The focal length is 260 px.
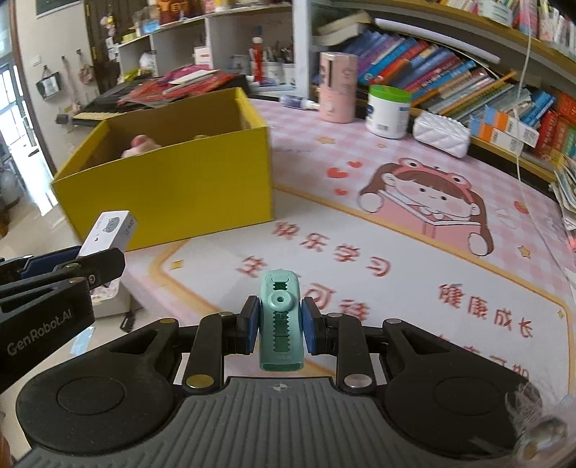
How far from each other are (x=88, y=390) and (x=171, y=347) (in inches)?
1.38

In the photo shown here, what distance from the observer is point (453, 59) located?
1.369 feet

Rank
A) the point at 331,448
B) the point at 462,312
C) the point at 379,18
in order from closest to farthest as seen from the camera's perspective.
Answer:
the point at 331,448
the point at 462,312
the point at 379,18

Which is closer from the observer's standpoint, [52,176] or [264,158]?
[264,158]

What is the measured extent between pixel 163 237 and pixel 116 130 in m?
0.236

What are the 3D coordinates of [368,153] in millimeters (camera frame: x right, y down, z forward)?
(162, -153, 445)

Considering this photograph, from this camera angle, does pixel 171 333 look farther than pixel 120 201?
No

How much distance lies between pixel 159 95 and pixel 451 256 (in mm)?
812

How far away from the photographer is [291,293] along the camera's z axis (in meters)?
0.140

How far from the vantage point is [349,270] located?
0.262 m

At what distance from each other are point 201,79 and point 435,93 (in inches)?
26.42

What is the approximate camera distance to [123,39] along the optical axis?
94.1cm

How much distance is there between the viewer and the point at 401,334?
76mm

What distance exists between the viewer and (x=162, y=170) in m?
0.235

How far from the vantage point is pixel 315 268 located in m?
0.266

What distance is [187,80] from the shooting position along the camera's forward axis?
0.696m

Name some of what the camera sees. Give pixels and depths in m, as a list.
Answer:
- pink cartoon mat [414,230]: 0.299 m
- mint green stapler [280,320]: 0.130 m

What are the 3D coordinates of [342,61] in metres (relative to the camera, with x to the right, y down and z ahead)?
(0.132, -0.365, 0.456)
